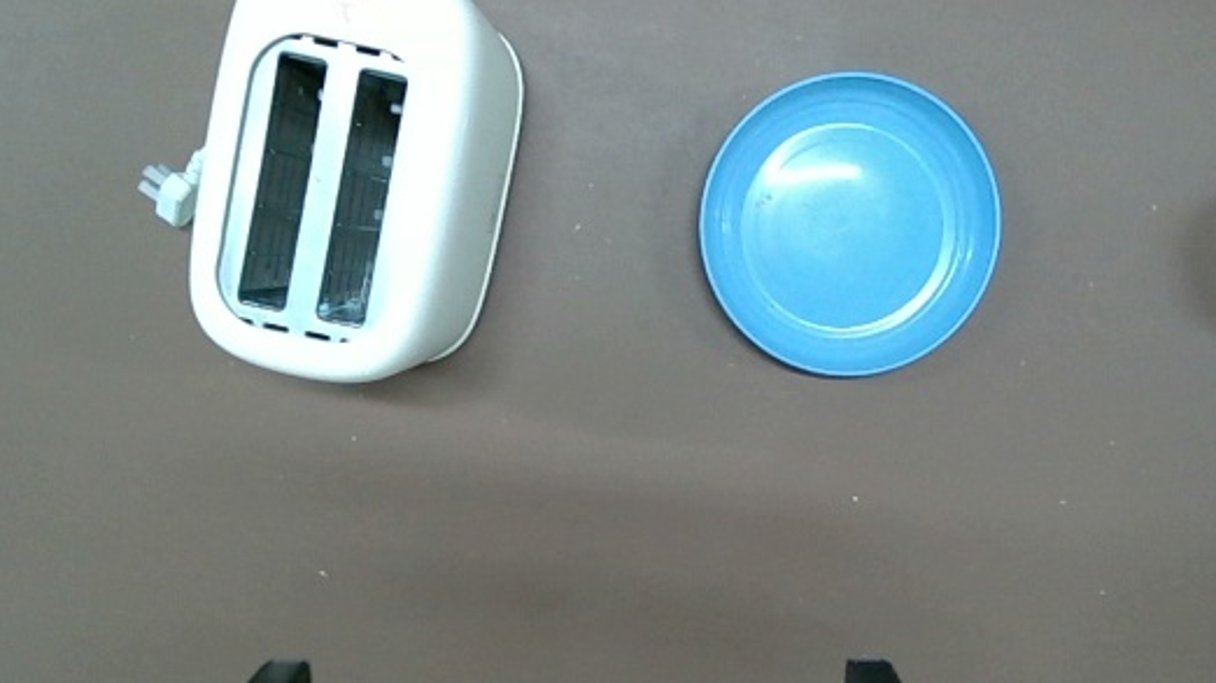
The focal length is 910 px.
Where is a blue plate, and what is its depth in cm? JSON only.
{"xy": [851, 194], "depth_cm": 60.3}
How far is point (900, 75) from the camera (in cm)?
60.3
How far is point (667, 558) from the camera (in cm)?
63.7
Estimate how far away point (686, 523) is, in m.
0.634
